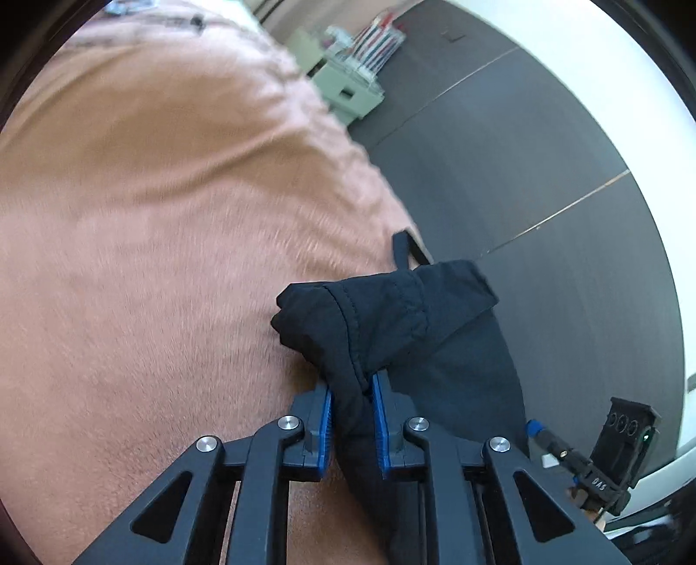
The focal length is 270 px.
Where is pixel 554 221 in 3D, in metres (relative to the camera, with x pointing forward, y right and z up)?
(0.739, 0.750, 0.294)

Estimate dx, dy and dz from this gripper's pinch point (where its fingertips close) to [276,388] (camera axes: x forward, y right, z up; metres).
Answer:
(-0.009, -0.035, -0.007)

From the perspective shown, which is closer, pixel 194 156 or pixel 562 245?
pixel 194 156

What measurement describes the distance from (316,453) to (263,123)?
21.8cm

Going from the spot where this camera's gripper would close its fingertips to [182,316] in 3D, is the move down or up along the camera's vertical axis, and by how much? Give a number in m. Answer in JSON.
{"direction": "up", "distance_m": 0.028}

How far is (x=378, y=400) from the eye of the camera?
9.7cm

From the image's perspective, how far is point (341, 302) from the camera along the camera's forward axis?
12.6 cm

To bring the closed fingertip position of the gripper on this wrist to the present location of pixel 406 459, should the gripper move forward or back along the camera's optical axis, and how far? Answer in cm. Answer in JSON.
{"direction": "back", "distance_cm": 6.2}

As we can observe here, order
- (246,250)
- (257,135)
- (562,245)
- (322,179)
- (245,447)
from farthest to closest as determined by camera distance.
(562,245), (322,179), (257,135), (246,250), (245,447)

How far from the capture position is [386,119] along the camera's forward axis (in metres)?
1.058

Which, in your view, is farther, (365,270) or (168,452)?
(365,270)

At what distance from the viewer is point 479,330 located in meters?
0.211

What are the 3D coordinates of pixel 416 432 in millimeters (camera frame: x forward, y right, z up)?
(75, 21, -41)

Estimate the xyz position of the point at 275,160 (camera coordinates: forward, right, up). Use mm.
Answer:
(178, -56, 106)

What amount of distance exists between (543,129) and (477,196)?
425mm

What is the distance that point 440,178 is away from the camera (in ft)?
3.250

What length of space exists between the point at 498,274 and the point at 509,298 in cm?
10.3

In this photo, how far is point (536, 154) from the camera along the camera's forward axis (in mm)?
712

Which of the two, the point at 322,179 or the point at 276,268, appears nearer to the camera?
the point at 276,268

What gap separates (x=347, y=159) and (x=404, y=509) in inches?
12.40

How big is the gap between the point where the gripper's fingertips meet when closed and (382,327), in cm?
2.9

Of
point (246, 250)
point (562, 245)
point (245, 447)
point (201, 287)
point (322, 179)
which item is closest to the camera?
point (245, 447)

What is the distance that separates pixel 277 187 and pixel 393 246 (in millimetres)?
128

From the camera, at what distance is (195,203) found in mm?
129

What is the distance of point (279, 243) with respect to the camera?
162 millimetres

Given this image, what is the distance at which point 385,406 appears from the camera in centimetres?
9.0

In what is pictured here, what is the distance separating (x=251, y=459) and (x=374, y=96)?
4.235 ft
